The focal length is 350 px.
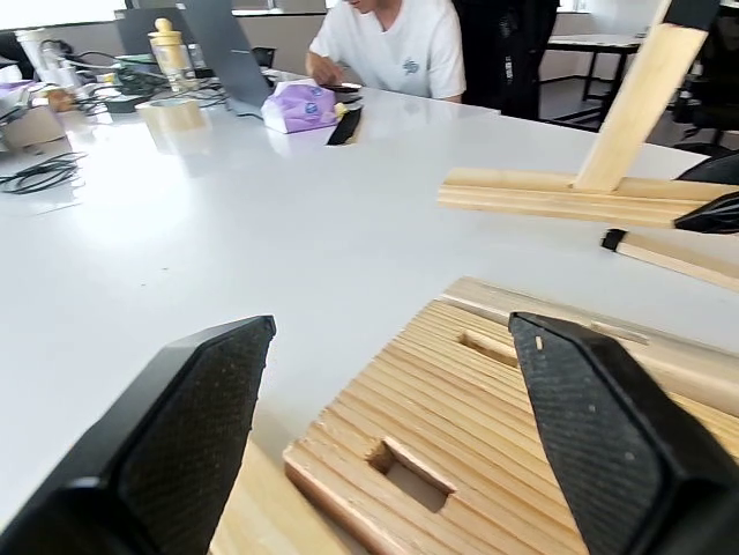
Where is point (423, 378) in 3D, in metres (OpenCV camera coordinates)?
(0.022, 0.041, 0.184)

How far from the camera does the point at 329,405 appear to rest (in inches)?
6.85

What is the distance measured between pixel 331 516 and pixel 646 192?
0.281 m

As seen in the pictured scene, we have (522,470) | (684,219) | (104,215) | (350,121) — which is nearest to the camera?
(522,470)

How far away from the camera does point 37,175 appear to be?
1.759 feet

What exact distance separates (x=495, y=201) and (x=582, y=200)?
0.059m

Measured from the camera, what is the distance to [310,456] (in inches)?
6.06

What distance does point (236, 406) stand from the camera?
0.077 m

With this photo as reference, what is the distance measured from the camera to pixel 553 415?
0.076 m

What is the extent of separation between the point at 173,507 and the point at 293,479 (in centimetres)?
10.9

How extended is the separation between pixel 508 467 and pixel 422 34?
1122mm

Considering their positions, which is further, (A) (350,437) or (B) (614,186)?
(B) (614,186)

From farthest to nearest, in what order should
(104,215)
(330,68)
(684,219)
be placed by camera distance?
(330,68), (104,215), (684,219)

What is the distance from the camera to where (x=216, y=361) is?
70 mm

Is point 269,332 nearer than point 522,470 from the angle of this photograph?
Yes

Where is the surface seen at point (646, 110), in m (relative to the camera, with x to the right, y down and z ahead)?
(0.158, -0.113, 0.208)

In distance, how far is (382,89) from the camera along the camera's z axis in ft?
3.488

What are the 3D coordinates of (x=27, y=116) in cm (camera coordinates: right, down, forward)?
(-63.6, -33.1, 61.7)

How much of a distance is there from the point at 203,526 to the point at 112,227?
1.449 feet

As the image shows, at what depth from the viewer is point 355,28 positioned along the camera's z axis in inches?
39.05

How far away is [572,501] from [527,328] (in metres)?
0.038

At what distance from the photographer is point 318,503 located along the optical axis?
0.149 meters

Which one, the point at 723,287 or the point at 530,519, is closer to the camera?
the point at 530,519
